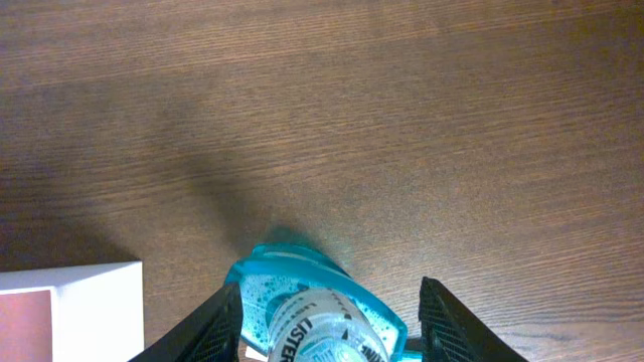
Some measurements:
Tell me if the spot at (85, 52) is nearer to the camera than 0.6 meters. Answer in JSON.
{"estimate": true}
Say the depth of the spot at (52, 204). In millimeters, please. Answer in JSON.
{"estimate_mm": 241}
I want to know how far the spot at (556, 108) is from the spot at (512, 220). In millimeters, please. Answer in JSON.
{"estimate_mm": 113}
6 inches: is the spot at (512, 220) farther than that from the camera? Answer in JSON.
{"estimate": true}
